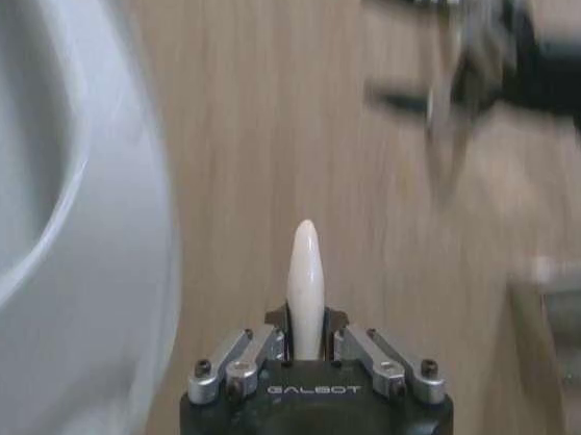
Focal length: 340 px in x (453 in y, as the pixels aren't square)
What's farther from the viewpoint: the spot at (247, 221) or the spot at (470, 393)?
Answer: The spot at (247, 221)
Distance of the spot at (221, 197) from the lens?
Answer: 0.562 meters
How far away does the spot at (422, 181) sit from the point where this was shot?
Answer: 0.491 meters
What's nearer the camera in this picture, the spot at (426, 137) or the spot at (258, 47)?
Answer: The spot at (426, 137)
